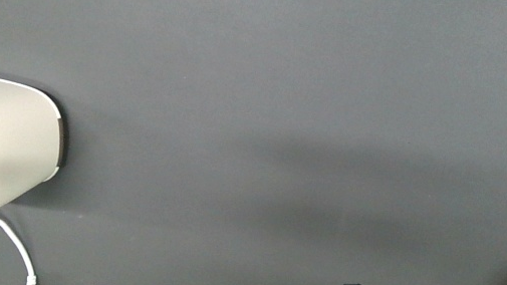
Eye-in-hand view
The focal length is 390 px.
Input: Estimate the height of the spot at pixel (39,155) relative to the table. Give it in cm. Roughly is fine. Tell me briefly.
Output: The spot at pixel (39,155) is 6 cm above the table.
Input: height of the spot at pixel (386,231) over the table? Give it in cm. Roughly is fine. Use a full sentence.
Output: Relative to the table, the height of the spot at pixel (386,231) is 0 cm.
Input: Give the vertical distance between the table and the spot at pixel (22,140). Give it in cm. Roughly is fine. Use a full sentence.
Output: Measured up from the table, the spot at pixel (22,140) is at 9 cm.
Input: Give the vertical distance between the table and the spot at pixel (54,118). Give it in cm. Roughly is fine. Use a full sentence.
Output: Relative to the table, the height of the spot at pixel (54,118) is 2 cm.
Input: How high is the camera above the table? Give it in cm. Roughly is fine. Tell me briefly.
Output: The camera is 51 cm above the table.
